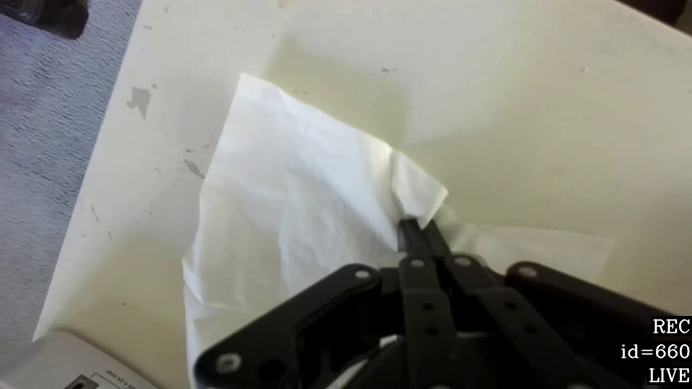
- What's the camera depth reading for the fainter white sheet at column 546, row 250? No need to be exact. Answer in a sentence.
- In camera coordinates, the fainter white sheet at column 546, row 250 has a depth of 0.17 meters.
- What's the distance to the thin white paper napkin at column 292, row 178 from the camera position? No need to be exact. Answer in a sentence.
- The thin white paper napkin at column 292, row 178 has a depth from the camera of 0.16 meters.
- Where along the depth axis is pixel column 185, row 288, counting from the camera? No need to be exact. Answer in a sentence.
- From the viewpoint of this photo, pixel column 185, row 288 is 0.17 meters away.
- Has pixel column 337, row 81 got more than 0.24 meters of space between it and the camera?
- No
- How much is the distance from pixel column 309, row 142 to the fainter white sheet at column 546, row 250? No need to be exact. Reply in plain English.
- Straight-line distance, pixel column 309, row 142 to the fainter white sheet at column 546, row 250: 0.11 meters.
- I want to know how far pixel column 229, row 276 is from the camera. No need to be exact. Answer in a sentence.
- Seen from the camera, pixel column 229, row 276 lies at a depth of 0.17 meters.
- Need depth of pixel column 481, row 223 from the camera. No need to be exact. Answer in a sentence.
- From the lens, pixel column 481, row 223 is about 0.17 meters away.
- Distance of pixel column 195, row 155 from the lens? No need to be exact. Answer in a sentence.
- The distance from the camera to pixel column 195, row 155 is 0.17 meters.
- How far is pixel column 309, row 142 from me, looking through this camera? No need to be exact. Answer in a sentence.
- Pixel column 309, row 142 appears at a camera distance of 0.16 meters.
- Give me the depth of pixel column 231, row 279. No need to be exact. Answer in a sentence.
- Seen from the camera, pixel column 231, row 279 lies at a depth of 0.17 meters.
